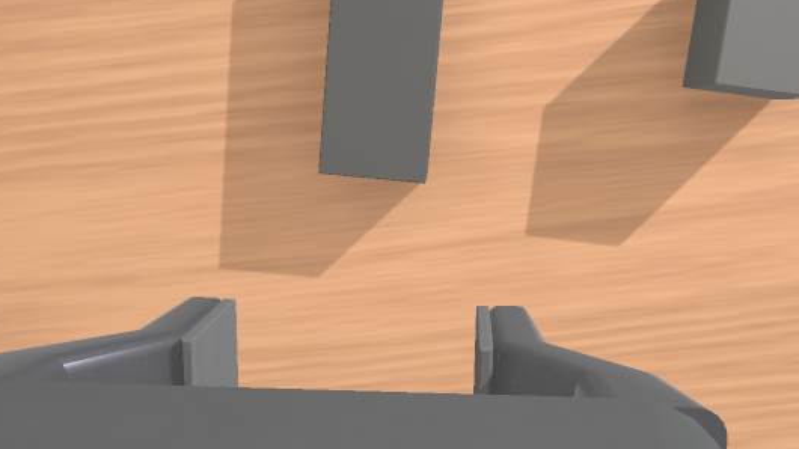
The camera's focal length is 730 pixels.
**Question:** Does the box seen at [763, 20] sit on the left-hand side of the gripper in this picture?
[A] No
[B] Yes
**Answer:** A

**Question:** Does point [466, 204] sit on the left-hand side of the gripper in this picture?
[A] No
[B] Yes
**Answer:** A

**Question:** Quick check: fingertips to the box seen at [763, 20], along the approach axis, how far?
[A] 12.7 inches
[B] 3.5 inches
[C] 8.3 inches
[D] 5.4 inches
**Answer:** C

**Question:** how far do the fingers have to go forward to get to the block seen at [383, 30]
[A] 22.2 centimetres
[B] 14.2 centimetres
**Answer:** A

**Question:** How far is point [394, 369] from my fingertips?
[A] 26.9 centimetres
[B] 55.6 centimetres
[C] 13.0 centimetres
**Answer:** A

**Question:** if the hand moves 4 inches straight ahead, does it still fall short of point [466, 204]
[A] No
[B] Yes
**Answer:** B

